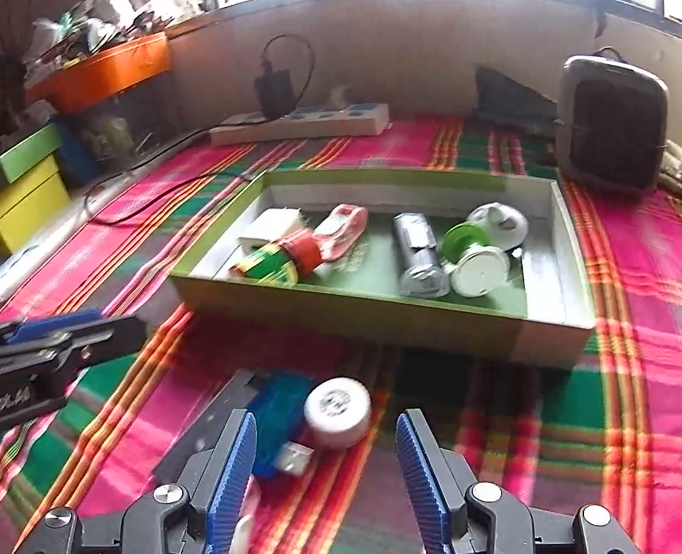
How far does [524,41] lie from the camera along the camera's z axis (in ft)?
1.35

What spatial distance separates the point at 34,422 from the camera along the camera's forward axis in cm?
18.7

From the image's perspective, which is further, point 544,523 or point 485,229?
point 485,229

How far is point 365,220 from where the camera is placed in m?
0.29

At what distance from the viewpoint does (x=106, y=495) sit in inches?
5.80

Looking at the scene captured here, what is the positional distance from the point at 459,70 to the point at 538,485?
0.52 meters

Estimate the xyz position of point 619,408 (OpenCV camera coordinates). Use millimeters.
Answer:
(145, 62, 151)

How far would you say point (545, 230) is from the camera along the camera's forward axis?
26.3cm

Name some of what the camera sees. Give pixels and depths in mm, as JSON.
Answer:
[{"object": "white round cap", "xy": [338, 404], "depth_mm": 160}, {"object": "blue translucent USB adapter", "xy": [279, 413], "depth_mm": 167}]

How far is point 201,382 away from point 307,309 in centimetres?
7.3

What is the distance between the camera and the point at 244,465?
93mm

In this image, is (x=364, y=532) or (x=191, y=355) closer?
(x=364, y=532)

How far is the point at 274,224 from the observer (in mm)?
278

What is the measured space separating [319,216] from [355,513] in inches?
9.22

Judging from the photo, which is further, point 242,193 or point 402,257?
point 242,193

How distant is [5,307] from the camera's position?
1.016 feet

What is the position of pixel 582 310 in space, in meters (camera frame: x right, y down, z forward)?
(0.126, 0.014, 0.171)

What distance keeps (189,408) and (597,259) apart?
291 millimetres
